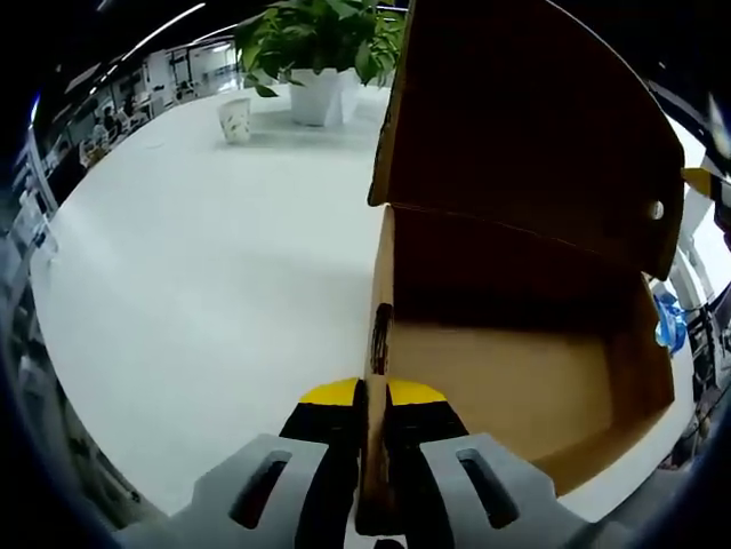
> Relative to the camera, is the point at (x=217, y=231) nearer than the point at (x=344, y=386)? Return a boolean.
False
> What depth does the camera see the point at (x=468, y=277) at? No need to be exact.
Somewhere near 0.17 m.
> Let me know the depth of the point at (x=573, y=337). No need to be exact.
0.17 m or so.
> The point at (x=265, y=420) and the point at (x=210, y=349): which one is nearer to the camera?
It's the point at (x=265, y=420).
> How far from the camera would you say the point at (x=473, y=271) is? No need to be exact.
Maybe 0.17 m.
